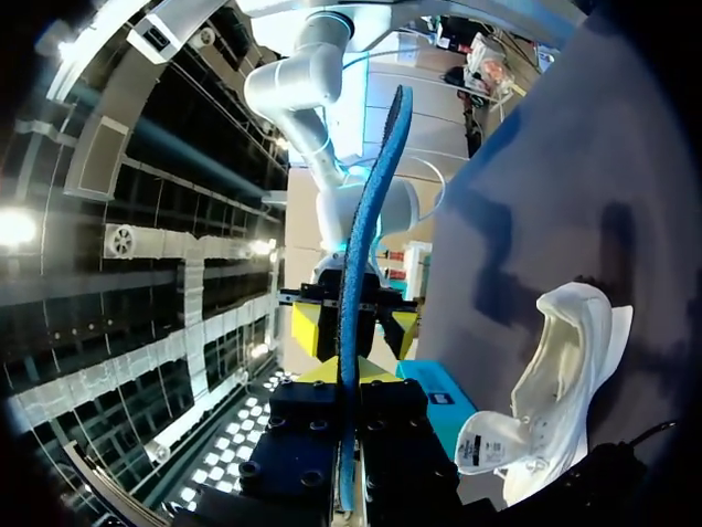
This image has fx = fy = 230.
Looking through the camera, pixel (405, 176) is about 2.08 metres away.
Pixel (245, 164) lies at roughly 5.53 metres from the camera.
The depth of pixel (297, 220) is 2.22 metres.
